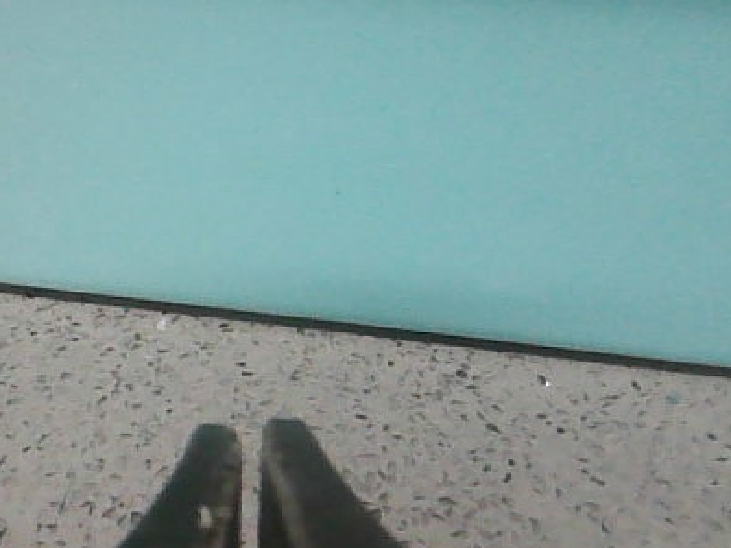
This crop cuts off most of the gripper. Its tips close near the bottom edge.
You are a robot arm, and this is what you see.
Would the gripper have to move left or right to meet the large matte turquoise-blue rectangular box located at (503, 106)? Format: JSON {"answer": "right"}
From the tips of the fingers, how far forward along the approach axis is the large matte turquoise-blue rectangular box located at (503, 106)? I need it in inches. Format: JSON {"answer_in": 2.9}
